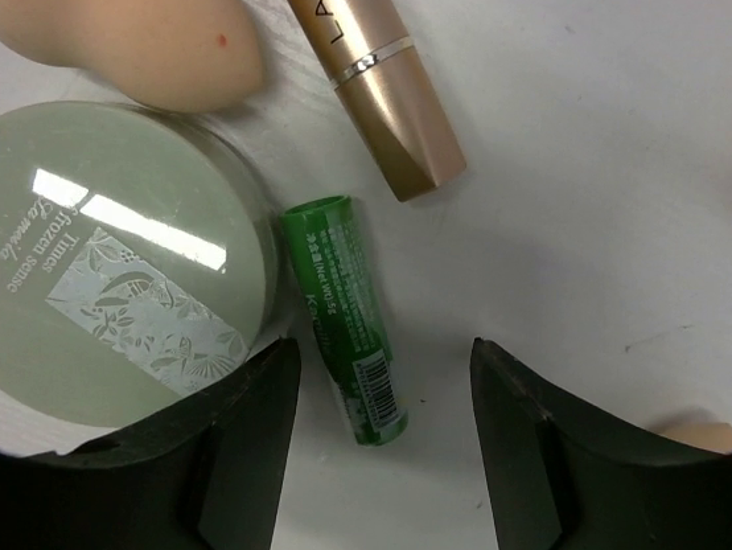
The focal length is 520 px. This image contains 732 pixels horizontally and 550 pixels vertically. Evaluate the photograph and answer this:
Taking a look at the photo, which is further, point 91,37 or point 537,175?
point 537,175

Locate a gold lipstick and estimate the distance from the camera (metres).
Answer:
(367,68), 0.115 metres

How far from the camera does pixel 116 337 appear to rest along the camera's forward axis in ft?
0.397

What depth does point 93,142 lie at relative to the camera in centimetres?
10.9

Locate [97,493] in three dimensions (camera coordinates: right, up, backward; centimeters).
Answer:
(-2.6, -2.1, -5.1)

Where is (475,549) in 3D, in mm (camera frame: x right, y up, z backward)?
(36, -91, -171)

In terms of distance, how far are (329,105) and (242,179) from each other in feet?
0.100

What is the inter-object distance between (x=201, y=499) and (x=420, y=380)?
0.087m

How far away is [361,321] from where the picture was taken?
0.430 feet

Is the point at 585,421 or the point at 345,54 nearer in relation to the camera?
the point at 585,421

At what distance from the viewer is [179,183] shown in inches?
4.38

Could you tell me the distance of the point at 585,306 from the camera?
0.483 feet

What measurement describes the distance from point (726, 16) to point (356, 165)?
0.328 feet

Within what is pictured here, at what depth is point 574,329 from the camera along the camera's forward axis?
0.490 ft

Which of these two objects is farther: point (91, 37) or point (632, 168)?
point (632, 168)

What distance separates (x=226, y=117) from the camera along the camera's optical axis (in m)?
0.133

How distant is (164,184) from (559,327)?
0.111m

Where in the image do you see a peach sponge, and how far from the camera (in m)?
(111, 28), 0.099 m

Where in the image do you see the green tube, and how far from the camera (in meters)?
(345,320), 0.130 meters

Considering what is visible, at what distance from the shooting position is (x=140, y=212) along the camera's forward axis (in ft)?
0.370

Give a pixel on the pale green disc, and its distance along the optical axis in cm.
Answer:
(111, 259), 11.6 cm
